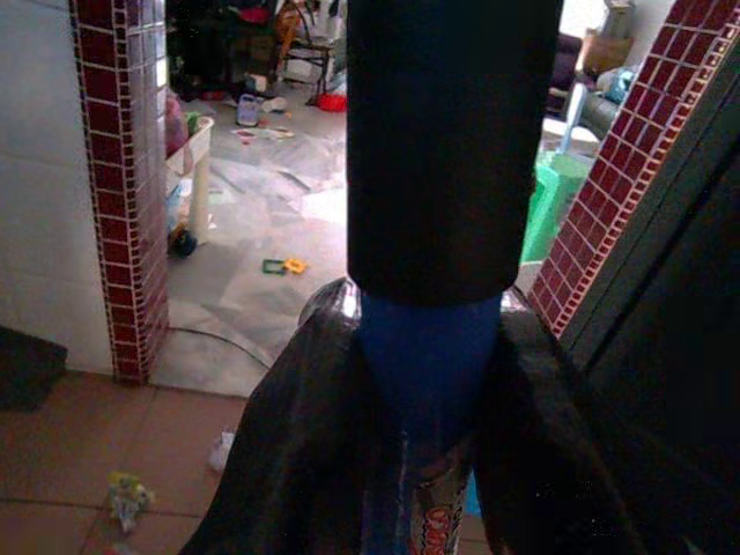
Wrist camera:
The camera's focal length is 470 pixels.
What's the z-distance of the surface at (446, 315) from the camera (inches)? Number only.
2.4
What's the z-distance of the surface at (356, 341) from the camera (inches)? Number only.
2.8
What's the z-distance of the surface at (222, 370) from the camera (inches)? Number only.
43.2
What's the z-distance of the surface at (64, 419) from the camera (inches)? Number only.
36.2
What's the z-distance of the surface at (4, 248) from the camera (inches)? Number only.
33.7
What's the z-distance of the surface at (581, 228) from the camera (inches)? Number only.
39.6
